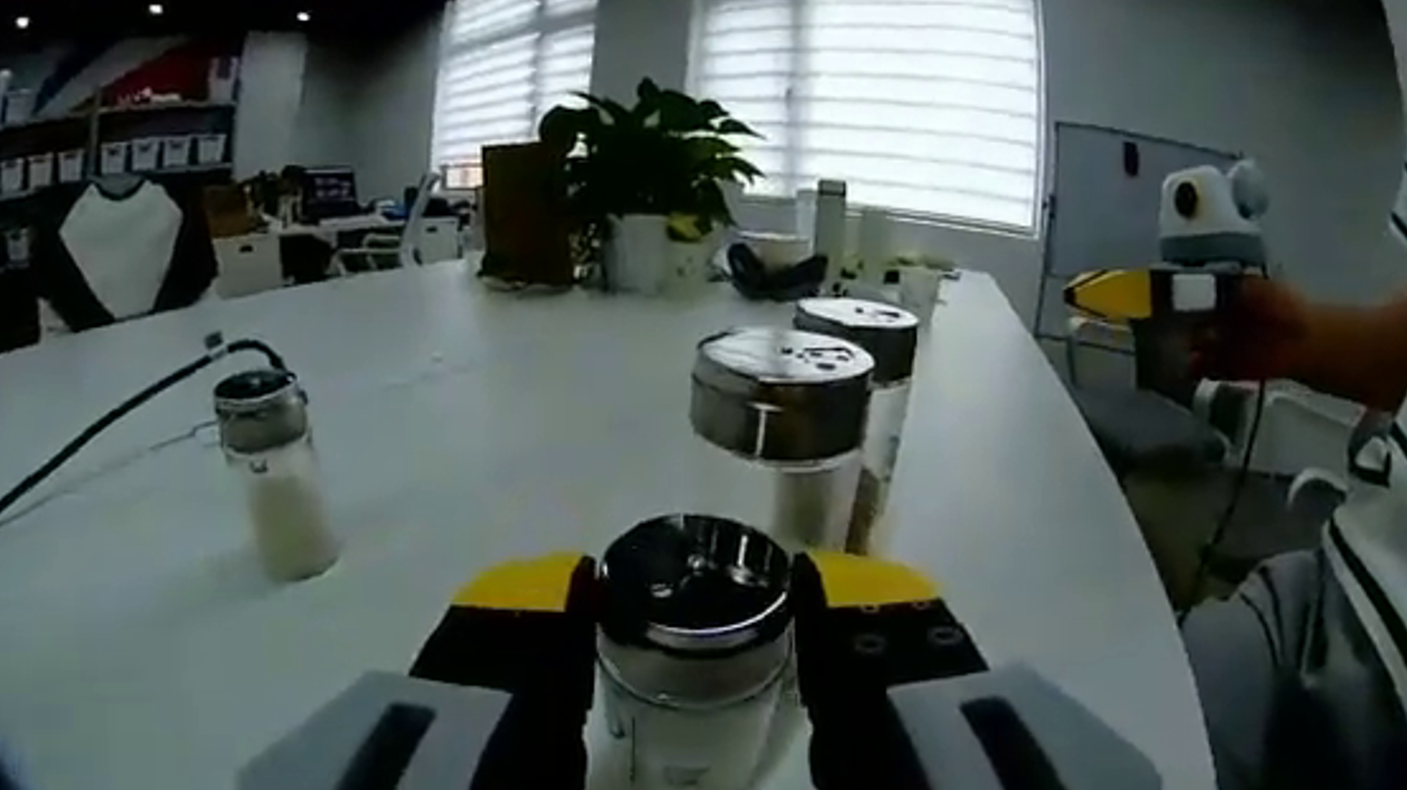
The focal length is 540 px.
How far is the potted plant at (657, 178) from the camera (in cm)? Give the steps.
True span ≈ 29.5 cm
Edge pixels: (571, 210), (736, 151)
Span in pixels = √((736 − 571)² + (210 − 151)²) = 175 px
Depth = focal length × true span / span in pixels = 540 × 29.5 / 175 = 91.0 cm
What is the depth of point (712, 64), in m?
2.493
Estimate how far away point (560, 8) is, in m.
2.943
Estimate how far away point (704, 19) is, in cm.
246.0
